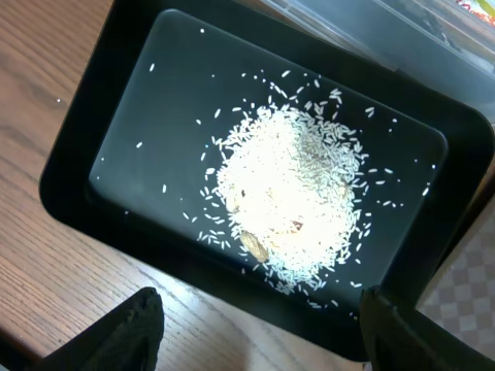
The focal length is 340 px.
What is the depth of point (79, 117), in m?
0.240
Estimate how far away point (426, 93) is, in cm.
22.0
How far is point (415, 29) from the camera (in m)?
0.186
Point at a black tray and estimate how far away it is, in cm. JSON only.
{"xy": [212, 41], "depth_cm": 25.8}
